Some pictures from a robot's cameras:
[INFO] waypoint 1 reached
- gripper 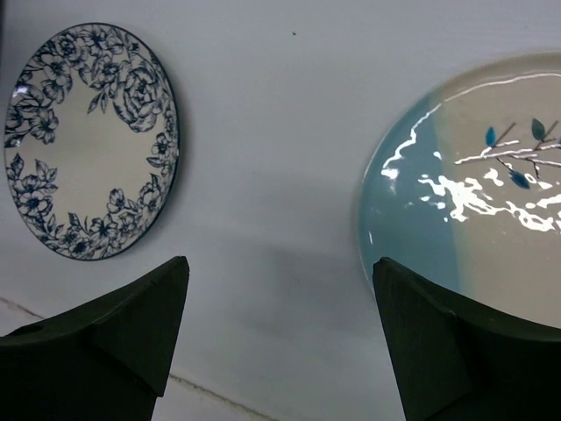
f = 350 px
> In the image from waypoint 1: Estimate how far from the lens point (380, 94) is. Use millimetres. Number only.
246
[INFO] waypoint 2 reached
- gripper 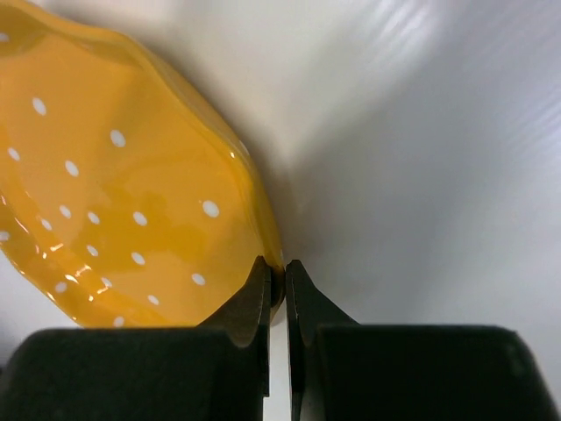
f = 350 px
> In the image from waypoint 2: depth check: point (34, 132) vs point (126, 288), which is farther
point (126, 288)
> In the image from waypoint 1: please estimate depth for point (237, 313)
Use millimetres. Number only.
289
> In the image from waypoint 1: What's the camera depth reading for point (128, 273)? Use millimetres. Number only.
326
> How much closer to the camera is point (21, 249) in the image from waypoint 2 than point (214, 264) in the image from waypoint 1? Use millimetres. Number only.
81
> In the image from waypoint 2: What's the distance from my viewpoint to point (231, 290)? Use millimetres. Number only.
169
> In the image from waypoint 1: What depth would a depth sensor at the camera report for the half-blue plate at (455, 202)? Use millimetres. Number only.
230
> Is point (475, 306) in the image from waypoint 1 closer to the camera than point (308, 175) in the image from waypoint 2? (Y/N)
Y
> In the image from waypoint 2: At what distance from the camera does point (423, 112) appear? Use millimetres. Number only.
105
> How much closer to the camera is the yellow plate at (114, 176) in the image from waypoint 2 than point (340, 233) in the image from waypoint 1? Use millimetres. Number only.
94
